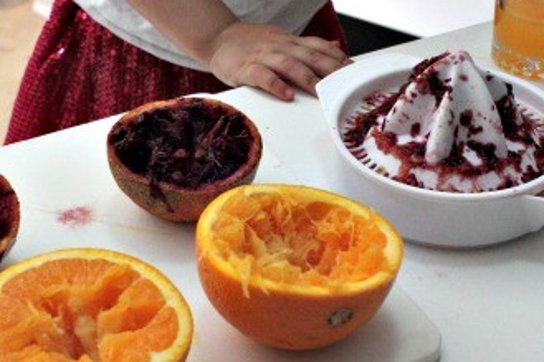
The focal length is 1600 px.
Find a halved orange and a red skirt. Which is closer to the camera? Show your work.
Halved orange: at (80, 339), depth ≈ 62.8 cm
Red skirt: at (108, 71), depth ≈ 97.2 cm
Depths: 62.8 < 97.2
Closer: halved orange
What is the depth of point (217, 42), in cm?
83.6
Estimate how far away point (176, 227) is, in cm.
71.1
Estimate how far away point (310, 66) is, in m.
0.804
